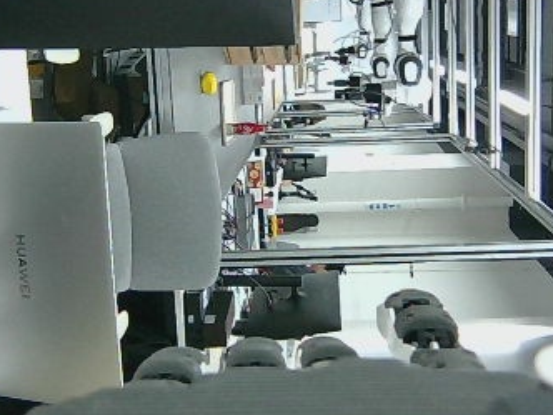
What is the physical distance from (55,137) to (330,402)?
0.721 m

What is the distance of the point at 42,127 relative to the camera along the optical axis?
0.779 metres

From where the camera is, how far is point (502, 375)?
10.8 centimetres

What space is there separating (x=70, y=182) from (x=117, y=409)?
714 millimetres

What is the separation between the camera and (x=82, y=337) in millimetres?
837

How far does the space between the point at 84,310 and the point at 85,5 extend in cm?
31.9

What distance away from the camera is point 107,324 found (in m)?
0.830

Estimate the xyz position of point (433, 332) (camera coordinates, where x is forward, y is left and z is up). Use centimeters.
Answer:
(21.6, -4.4, -3.5)

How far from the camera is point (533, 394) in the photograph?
0.092 metres

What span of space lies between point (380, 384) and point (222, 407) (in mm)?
21

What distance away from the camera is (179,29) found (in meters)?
0.743

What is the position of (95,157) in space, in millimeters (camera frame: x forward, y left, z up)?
(775, 181, 50)

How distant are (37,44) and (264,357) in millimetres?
693

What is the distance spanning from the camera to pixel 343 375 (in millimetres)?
109

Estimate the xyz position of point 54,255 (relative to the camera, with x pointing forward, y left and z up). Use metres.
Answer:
(0.819, 0.235, -0.051)

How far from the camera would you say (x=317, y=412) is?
0.099 metres

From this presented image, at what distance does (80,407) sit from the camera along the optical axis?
0.105 meters
